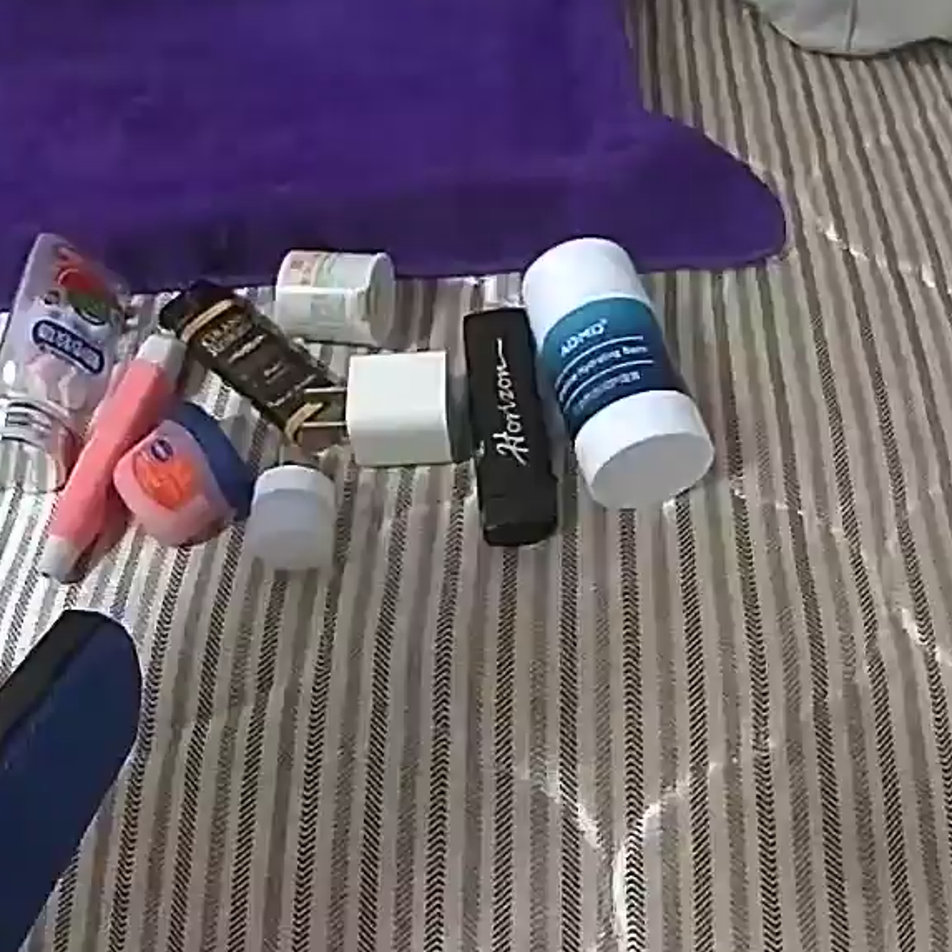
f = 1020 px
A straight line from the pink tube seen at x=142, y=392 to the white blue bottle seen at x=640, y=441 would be 15.6cm long.
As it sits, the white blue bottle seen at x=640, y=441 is 3.4cm tall.
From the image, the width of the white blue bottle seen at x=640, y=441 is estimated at 3.4cm.
